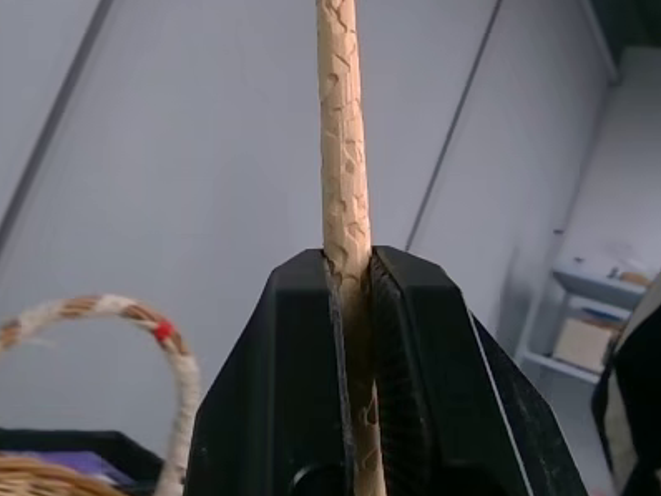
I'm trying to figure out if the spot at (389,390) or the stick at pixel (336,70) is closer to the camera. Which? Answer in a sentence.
The closer one is the spot at (389,390).
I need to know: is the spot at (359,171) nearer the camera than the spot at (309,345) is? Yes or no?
no
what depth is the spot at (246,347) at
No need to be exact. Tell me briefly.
Depth: 0.07 metres.
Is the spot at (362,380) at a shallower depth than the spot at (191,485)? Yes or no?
no
